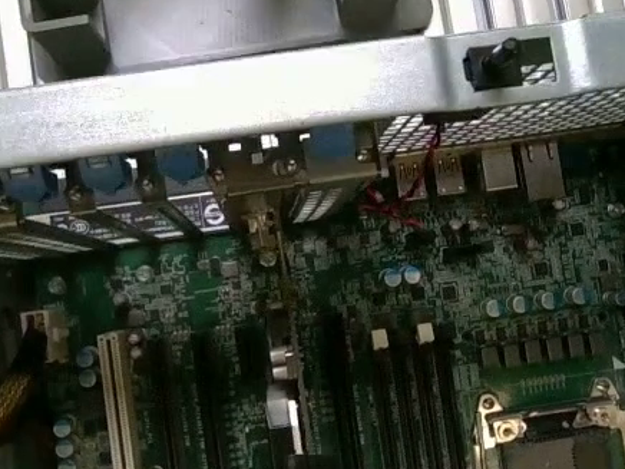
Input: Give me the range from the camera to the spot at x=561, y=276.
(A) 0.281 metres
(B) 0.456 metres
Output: A
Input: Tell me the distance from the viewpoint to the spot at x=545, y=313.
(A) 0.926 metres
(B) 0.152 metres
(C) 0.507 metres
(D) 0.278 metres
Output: D
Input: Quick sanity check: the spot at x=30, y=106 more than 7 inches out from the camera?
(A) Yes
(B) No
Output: B
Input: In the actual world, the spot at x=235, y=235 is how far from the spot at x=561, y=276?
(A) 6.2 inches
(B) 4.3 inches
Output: A
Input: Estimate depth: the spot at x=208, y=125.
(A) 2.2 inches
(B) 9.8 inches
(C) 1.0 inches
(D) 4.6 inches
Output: D
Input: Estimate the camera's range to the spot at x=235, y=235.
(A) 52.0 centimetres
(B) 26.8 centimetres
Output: B
